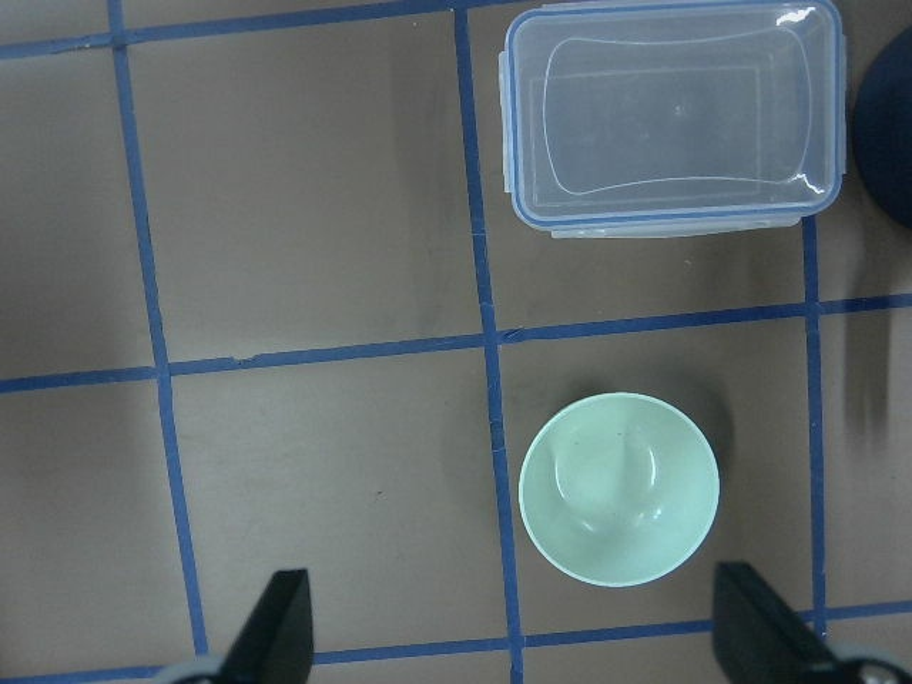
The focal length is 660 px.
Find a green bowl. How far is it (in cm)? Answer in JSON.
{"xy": [619, 478], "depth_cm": 49.9}
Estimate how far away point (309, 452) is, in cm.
50.2
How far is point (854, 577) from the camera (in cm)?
50.9
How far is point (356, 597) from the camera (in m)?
0.52
